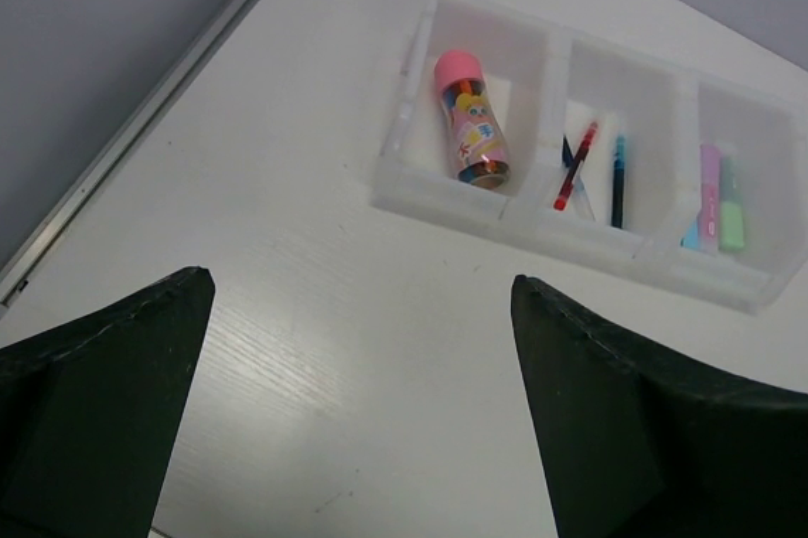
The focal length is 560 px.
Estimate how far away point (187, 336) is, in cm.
13.4
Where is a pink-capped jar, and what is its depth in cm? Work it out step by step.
Pixel: (480, 156)
Opposite edges: (449, 124), (492, 114)
Apparent span = √((492 - 449)² + (124 - 114)²) = 44 px
Actual span ≈ 3.6 cm
Distance from the camera = focal length × actual span / apparent span = 560 × 3.6 / 44 = 45.8 cm
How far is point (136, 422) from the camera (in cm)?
10.6
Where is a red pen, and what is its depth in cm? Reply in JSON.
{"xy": [561, 201], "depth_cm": 47.7}
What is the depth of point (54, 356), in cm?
8.5
